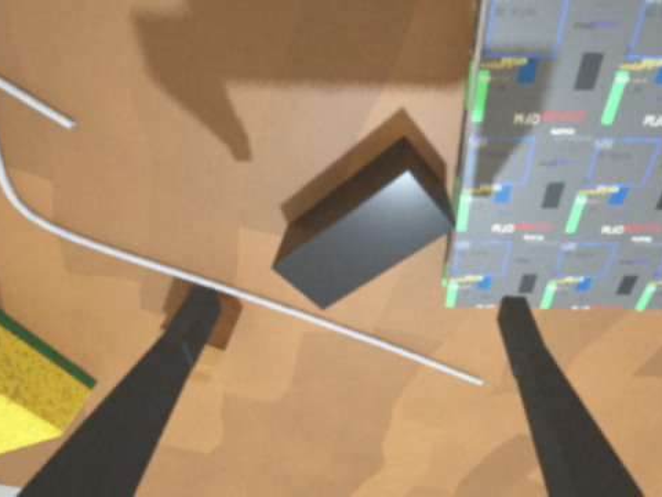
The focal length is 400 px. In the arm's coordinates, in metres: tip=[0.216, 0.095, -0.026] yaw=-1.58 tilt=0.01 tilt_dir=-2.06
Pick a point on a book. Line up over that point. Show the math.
Book: pixel (625, 145)
Where the gripper would land: (364, 241)
Gap right in the picture ~ 0.104 m
Gap up in the picture ~ 0.037 m
Picture right, in the arm's axes = (cos(yaw), sin(yaw)) = (cos(-1.58), sin(-1.58)) = (-0.009, -1.000)
Picture up, in the arm's axes = (-sin(yaw), cos(yaw)) = (1.000, -0.009)
Move = gap right * picture right + gap up * picture up = 0.104 * (-0.009, -1.000) + 0.037 * (1.000, -0.009) = (0.036, -0.104) m
New position = tip + move = (0.216, 0.095) + (0.036, -0.104) = (0.252, -0.009) m
Length of the move = sqrt(0.036**2 + (-0.104)**2) = 0.110 m
Lined up already (within 0.02 m)? 0.110 >= 0.02, so no
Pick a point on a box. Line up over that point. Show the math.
Box: pixel (366, 227)
Where the gripper would land: (364, 241)
Gap right in the picture ~ 0.001 m
Gap up in the picture ~ 0.007 m
Picture right, in the arm's axes = (cos(yaw), sin(yaw)) = (cos(-1.58), sin(-1.58)) = (-0.009, -1.000)
Picture up, in the arm's axes = (-sin(yaw), cos(yaw)) = (1.000, -0.009)
Move = gap right * picture right + gap up * picture up = 0.001 * (-0.009, -1.000) + 0.007 * (1.000, -0.009) = (0.007, -0.001) m
New position = tip + move = (0.216, 0.095) + (0.007, -0.001) = (0.223, 0.094) m
Length of the move = sqrt(0.007**2 + (-0.001)**2) = 0.007 m
Lined up already (within 0.02 m)? 0.007 < 0.02, so yes
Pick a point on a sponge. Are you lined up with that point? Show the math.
Sponge: pixel (0, 377)
Where the gripper would land: (364, 241)
Gap right in the picture ~ -0.212 m
Gap up in the picture ~ -0.108 m
Picture right, in the arm's axes = (cos(yaw), sin(yaw)) = (cos(-1.58), sin(-1.58)) = (-0.009, -1.000)
Picture up, in the arm's axes = (-sin(yaw), cos(yaw)) = (1.000, -0.009)
Move = gap right * picture right + gap up * picture up = -0.212 * (-0.009, -1.000) + (-0.108) * (1.000, -0.009) = (-0.106, 0.213) m
New position = tip + move = (0.216, 0.095) + (-0.106, 0.213) = (0.110, 0.308) m
Length of the move = sqrt((-0.106)**2 + 0.213**2) = 0.238 m
Lined up (within 0.02 m)? 0.238 >= 0.02, so no
